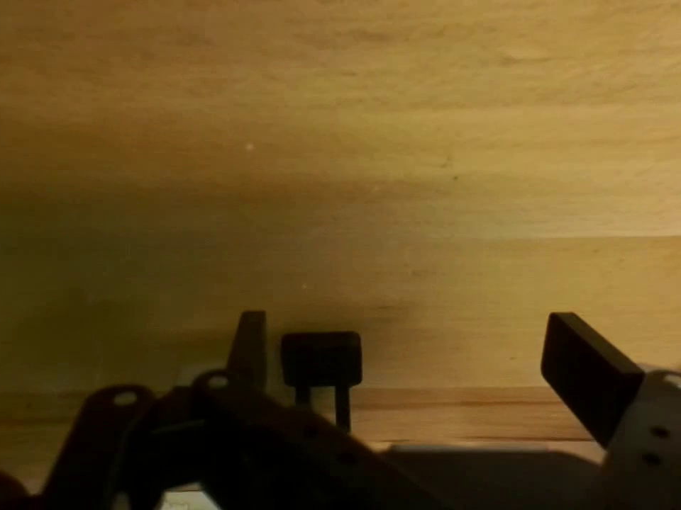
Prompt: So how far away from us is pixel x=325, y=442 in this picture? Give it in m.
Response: Around 0.088 m

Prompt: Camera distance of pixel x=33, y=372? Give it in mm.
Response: Around 269 mm

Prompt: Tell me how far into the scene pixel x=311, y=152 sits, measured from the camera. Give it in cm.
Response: Around 20.2 cm

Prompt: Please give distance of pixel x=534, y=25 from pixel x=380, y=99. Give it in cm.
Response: Around 5.5 cm

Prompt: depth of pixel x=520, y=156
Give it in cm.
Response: Around 20.5 cm

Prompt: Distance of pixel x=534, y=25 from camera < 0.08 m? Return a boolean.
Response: False

